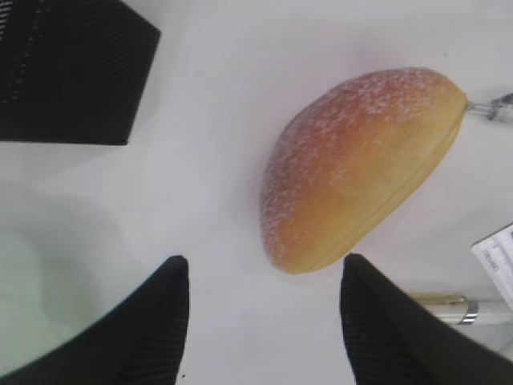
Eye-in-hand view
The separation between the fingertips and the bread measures 8 cm.
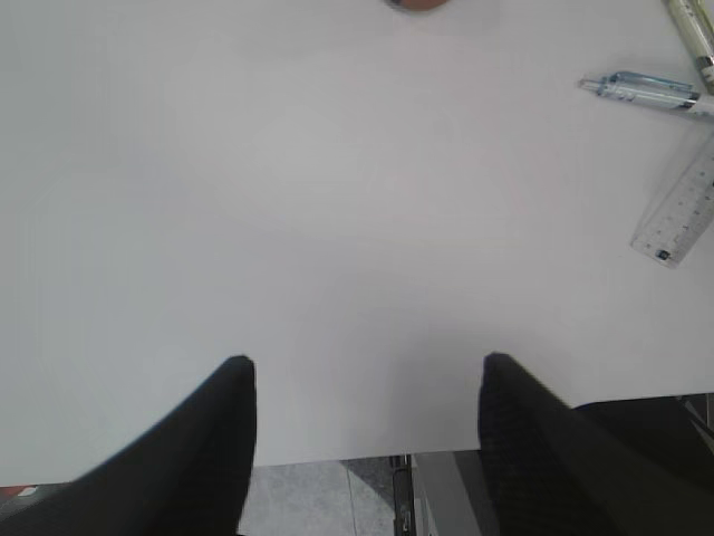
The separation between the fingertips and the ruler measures 29 cm.
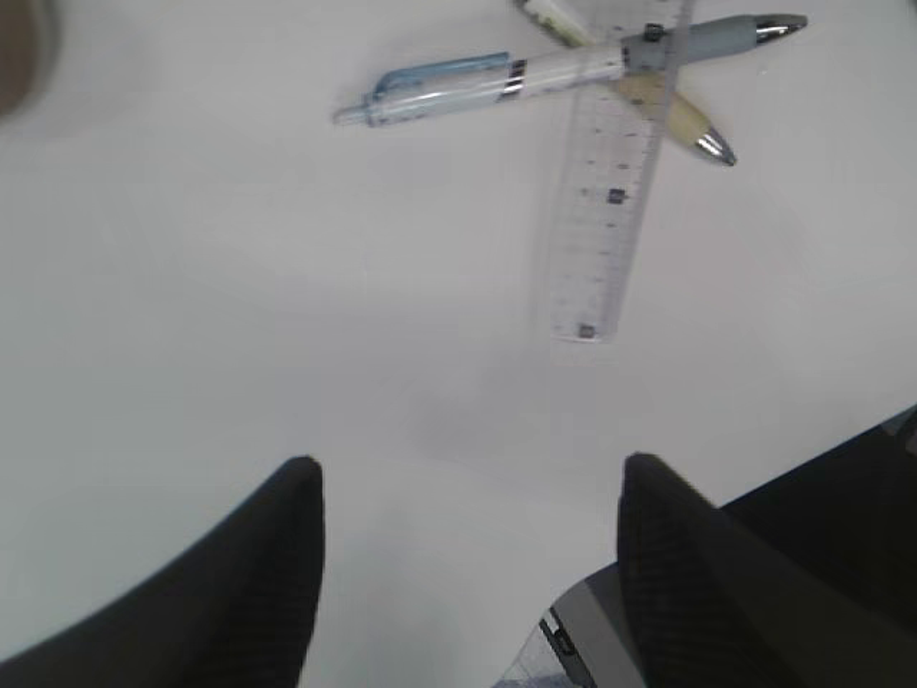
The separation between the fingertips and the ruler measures 16 cm.
